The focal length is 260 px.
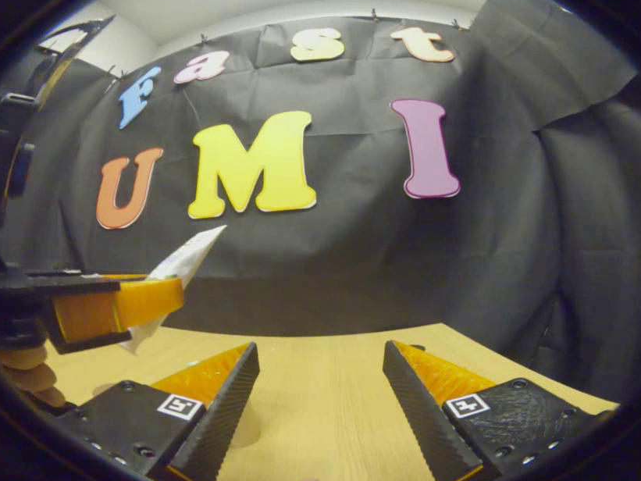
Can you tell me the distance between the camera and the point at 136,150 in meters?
0.66

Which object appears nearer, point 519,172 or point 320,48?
point 519,172

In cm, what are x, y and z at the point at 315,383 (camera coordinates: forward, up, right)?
(35.2, -26.6, -0.8)

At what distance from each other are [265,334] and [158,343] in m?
0.27

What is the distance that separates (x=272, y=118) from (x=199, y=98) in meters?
0.33

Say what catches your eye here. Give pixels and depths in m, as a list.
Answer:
- desktop (322, 419): 0.249 m

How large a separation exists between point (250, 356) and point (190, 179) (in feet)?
2.13

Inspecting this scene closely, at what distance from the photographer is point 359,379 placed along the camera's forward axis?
35.6 cm

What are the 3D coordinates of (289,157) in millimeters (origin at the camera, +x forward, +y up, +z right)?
(606, 240, -80)

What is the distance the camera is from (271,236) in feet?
1.91

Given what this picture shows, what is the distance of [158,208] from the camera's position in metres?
0.61

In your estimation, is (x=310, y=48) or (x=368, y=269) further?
(x=310, y=48)

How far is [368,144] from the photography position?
1.907ft

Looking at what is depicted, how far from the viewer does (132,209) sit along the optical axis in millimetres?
613

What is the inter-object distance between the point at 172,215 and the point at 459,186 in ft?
2.51

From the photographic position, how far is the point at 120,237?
59.3 cm

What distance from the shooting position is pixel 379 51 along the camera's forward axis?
0.64 meters
